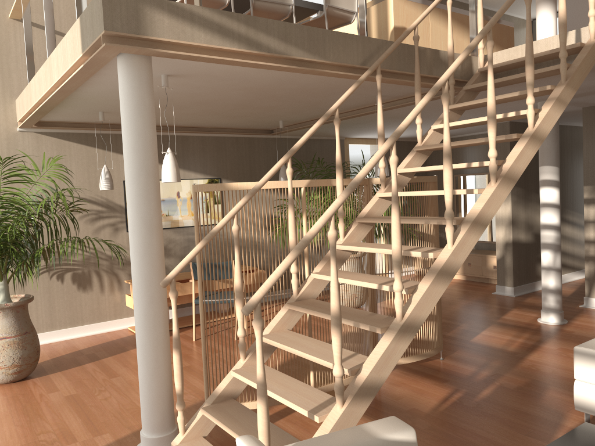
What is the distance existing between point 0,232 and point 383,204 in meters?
3.33

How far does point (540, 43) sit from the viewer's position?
4.19 meters

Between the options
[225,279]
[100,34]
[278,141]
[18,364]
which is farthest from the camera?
[278,141]

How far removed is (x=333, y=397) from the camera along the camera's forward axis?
103 inches

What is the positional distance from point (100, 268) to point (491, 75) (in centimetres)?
488

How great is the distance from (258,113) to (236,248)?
10.1 feet

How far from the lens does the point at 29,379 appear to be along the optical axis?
4.62 metres

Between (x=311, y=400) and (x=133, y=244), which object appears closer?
(x=311, y=400)

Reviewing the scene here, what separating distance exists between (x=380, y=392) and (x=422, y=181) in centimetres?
173

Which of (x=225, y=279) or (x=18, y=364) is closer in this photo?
(x=225, y=279)

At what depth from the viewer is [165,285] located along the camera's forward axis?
2.87m

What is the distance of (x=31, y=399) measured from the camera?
13.6 ft

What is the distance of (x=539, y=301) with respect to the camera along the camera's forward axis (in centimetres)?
665

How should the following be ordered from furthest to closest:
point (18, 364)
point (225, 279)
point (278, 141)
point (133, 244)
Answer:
1. point (278, 141)
2. point (18, 364)
3. point (225, 279)
4. point (133, 244)

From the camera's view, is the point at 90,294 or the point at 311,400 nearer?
the point at 311,400

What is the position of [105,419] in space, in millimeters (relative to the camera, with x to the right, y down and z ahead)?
(-1376, 1409, 3692)

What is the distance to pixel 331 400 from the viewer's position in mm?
2583

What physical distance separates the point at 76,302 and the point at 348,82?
402cm

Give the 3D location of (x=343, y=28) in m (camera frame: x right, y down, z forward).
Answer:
(0.55, -2.31, 6.10)

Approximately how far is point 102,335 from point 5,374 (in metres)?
1.62

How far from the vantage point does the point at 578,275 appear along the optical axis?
8035 mm

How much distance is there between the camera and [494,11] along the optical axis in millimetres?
10555

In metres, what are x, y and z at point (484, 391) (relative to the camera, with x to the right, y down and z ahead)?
(1.40, 1.26, 3.87)
